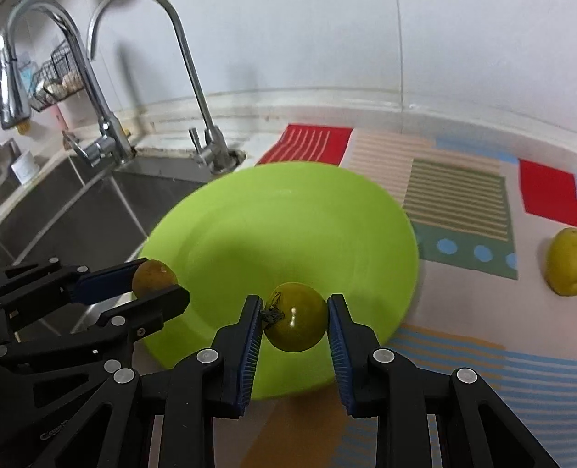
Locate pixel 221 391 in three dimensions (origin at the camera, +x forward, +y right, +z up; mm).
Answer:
(66, -18, -42)

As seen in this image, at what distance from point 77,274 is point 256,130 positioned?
1.081 ft

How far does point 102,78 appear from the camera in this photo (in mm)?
483

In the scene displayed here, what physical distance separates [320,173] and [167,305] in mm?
182

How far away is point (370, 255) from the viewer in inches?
7.63

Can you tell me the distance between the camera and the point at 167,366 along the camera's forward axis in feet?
0.49

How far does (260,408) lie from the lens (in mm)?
142

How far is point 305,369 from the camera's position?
0.14 metres

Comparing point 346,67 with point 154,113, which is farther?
point 154,113

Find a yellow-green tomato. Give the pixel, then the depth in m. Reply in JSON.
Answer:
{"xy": [296, 317], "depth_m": 0.106}

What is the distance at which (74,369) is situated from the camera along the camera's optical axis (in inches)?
3.00

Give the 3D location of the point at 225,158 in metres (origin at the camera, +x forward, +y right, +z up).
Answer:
(0.359, -0.084, 0.100)

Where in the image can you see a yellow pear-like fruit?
(572, 261)

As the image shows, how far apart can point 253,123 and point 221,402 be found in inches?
15.45

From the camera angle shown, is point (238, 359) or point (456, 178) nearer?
point (238, 359)

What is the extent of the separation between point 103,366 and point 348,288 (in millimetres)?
150

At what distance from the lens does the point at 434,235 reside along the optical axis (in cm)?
20.7

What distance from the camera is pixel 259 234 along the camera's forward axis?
0.24 metres

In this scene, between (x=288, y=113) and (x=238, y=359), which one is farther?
(x=288, y=113)
